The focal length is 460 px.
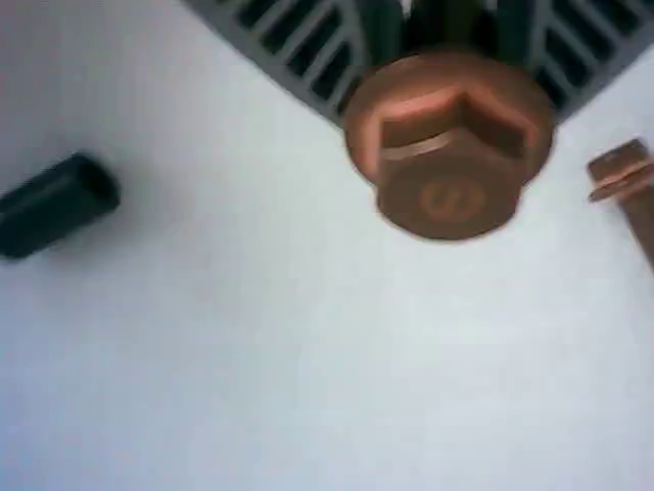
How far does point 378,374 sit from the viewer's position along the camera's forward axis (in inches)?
10.04

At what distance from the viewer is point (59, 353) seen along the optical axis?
226 millimetres

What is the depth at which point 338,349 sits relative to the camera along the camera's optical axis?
0.252 metres

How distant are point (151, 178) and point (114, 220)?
2.8cm

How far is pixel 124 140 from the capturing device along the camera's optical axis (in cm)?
23.6

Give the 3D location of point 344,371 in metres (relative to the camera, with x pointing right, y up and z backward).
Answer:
(0.016, -0.072, -0.252)

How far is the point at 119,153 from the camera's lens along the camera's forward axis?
0.235 meters

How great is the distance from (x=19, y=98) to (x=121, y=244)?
8.5 centimetres

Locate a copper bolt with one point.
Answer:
(450,153)

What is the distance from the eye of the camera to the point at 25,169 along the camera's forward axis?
0.226 metres

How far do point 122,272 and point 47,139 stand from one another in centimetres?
7.4

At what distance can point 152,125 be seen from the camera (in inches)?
9.40

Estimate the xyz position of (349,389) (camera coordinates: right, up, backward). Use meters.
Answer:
(0.018, -0.081, -0.252)

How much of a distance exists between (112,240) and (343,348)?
132 millimetres

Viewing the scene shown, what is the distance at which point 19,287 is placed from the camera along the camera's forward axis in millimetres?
224
